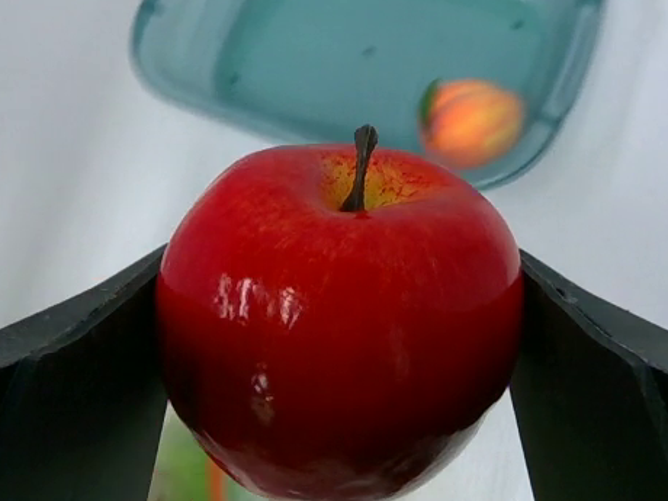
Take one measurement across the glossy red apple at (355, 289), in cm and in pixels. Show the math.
Real span ≈ 7.7 cm
Edges: (216, 465), (449, 173)
Span in the image = √((449 − 216)² + (465 − 173)²) = 374 px
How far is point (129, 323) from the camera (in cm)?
9.0
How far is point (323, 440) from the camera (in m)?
0.093
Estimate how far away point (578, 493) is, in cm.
6.4
